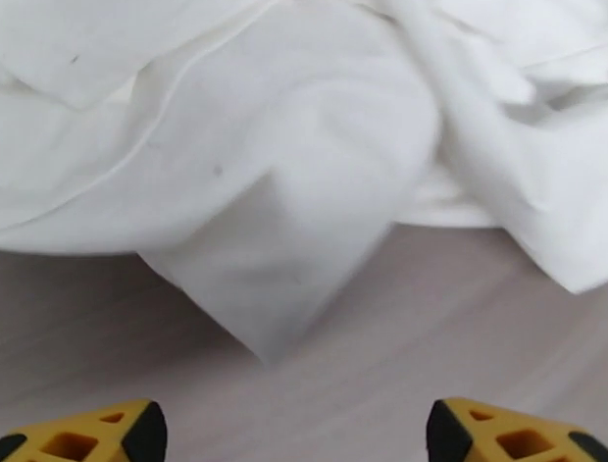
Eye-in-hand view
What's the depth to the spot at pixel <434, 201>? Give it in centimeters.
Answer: 16.9 centimeters
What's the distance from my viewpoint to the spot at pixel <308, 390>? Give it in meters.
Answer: 0.153 meters
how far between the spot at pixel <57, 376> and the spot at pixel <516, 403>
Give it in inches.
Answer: 8.4 inches
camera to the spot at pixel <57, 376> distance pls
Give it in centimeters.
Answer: 13.1 centimeters
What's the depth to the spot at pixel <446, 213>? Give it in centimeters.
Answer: 17.1 centimeters
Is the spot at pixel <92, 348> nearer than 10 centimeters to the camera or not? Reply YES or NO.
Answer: NO
